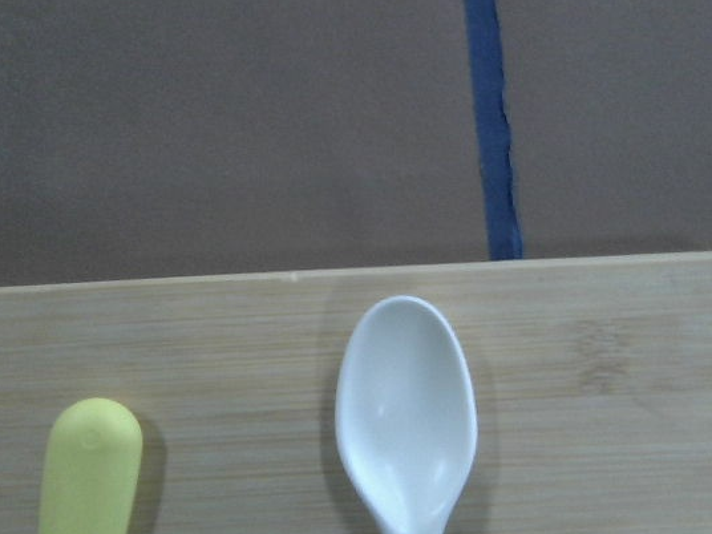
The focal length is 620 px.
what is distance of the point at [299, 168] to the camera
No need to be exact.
~18 centimeters
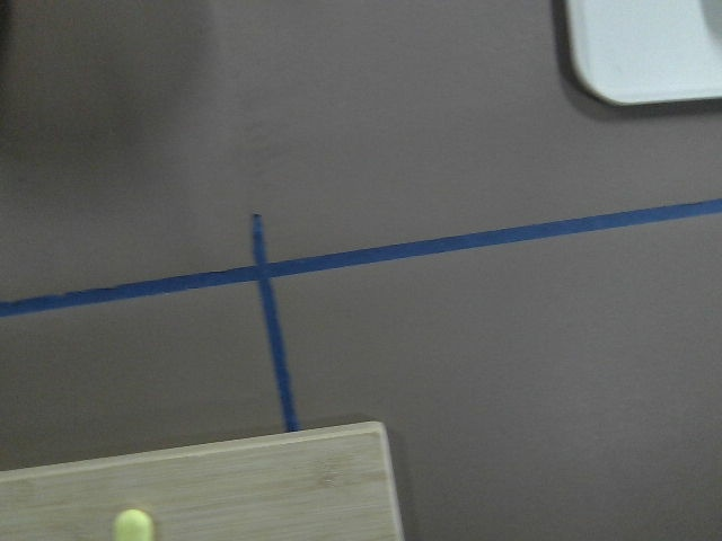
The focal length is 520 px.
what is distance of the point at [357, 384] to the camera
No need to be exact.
~36 centimeters
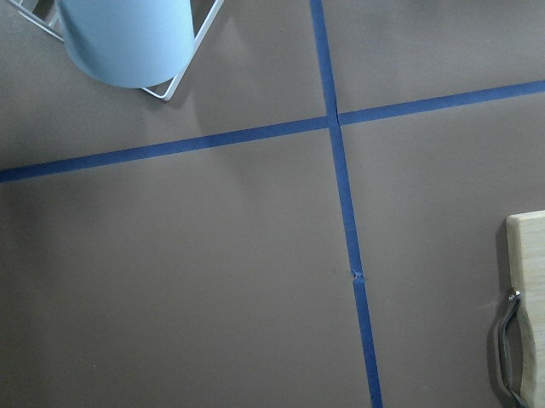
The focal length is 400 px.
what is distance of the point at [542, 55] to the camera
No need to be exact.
~33 centimeters
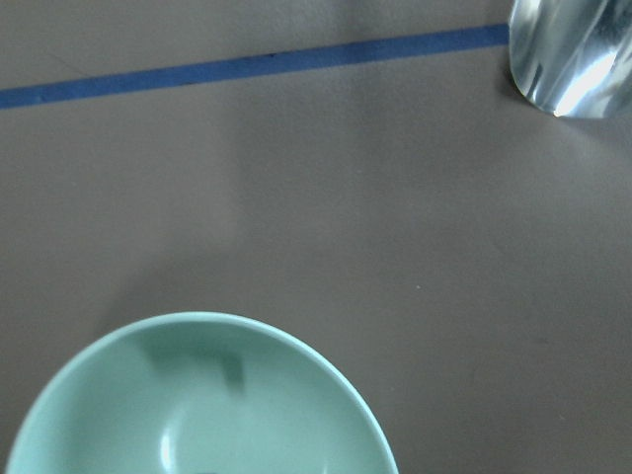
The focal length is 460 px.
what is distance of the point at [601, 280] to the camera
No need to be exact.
~20 centimeters
